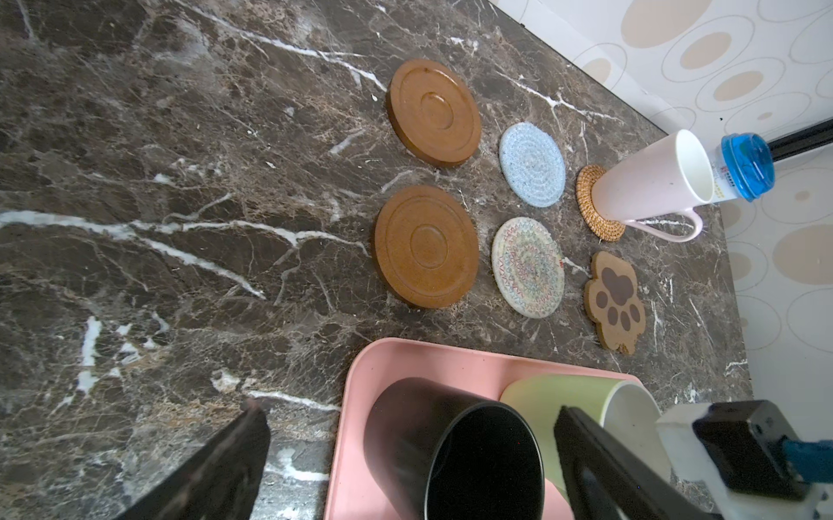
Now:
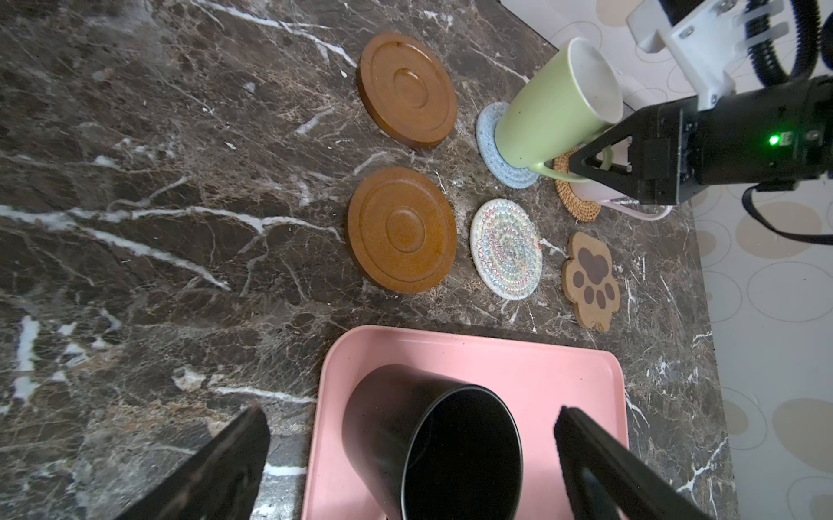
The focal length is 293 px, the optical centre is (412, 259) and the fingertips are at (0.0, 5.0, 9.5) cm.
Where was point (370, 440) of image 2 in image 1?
[391, 450]
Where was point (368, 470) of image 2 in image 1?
[388, 480]
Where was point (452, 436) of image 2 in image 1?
[471, 451]
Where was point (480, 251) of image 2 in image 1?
[502, 269]
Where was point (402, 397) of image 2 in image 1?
[423, 409]
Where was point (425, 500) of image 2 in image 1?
[446, 512]
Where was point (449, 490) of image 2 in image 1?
[468, 505]
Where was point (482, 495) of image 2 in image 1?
[502, 511]
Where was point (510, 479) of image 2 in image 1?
[531, 496]
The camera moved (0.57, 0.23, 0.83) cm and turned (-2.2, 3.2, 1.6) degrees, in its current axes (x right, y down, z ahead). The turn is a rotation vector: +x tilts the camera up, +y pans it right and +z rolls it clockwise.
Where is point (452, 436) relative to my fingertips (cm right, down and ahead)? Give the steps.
Same point in image 1: (471, 451)
Lens distortion: small
Without the rotation = (471, 451) rotated by (2.2, -3.2, -1.6) degrees = (458, 432)
Parallax in x = 458 - 452 = 6 px, too small to triangulate
Depth ~ 21.6 cm
Right of the camera ~ 3.0 cm
Down from the camera ~ 12.3 cm
From the fingertips = (right, down, depth) - fingertips = (3.0, 12.3, 21.6) - (0.0, 5.0, 9.5) = (3.0, 7.3, 12.1) cm
Between the fingers? no
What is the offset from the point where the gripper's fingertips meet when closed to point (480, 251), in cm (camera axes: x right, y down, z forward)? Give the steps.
Same point in image 1: (502, 269)
Lens distortion: small
Without the rotation = (502, 269) rotated by (2.2, -3.2, -1.6) degrees = (484, 255)
Parallax in x = 484 - 480 = 4 px, too small to triangulate
Depth ~ 30.2 cm
Right of the camera = (x - centre x) * depth / focal length = (480 - 412) * 30.2 / 293 = 7.0 cm
Down from the camera = (y - centre y) * depth / focal length = (251 - 259) * 30.2 / 293 = -0.8 cm
From the fingertips = (right, down, depth) - fingertips = (7.0, -0.8, 30.2) - (0.0, 5.0, 9.5) = (7.0, -5.8, 20.7) cm
Between the fingers? no
